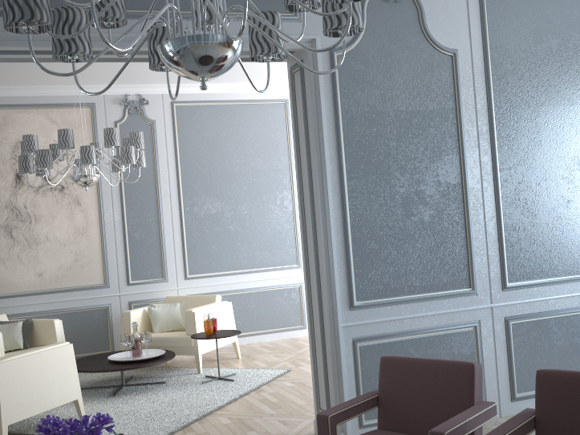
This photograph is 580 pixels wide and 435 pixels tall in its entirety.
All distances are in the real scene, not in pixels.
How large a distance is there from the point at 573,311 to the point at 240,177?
3.96 m

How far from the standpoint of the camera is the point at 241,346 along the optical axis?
7383mm

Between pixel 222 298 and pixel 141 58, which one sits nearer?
pixel 141 58

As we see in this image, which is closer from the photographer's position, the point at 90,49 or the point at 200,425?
the point at 90,49

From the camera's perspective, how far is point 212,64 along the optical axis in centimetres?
187

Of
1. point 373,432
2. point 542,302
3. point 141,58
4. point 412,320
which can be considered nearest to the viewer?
point 373,432

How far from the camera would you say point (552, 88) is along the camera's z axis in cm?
445

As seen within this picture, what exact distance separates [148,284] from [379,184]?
12.4 feet

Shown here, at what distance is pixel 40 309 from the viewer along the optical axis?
22.2 ft

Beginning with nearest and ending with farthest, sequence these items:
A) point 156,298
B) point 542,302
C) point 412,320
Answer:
point 412,320 → point 542,302 → point 156,298

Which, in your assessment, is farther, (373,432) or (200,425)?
(200,425)

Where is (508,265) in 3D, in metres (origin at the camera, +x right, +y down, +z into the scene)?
(1.30, 0.29, 4.30)

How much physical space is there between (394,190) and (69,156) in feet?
13.1

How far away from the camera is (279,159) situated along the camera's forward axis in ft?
25.2

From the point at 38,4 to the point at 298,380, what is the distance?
4.30m

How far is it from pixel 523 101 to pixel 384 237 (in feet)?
4.13

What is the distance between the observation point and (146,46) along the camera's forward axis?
141 inches

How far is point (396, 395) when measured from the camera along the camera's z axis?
121 inches

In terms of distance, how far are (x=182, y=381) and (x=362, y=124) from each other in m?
2.91

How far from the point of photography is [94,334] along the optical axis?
694 cm

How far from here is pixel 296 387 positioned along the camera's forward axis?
5.38 meters

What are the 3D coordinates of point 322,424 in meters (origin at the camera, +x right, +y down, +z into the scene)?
(0.13, 0.83, 2.86)

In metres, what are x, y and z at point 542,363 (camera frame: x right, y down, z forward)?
(1.53, 0.89, 4.36)
